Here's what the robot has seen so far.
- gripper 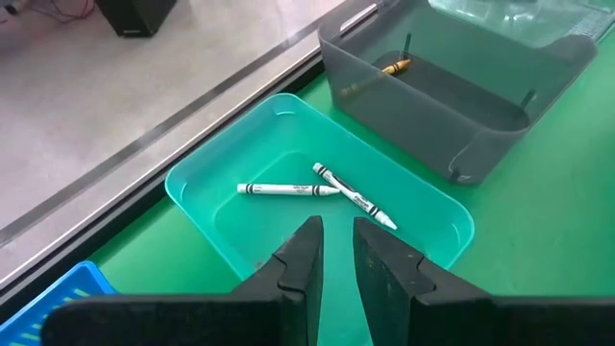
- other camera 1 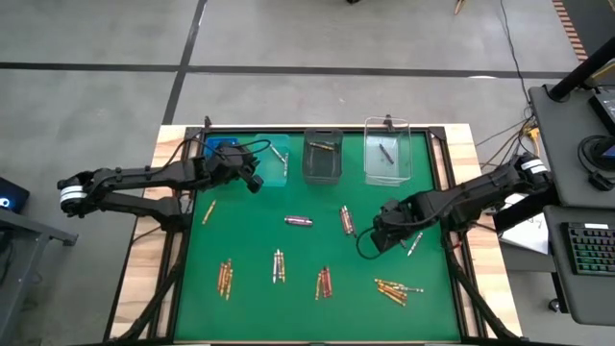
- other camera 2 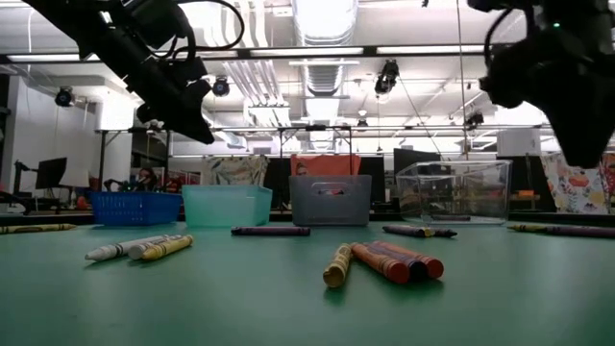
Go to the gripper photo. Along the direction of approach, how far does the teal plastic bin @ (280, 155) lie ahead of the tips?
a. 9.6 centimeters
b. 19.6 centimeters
b

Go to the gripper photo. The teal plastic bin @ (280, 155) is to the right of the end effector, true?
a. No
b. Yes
a

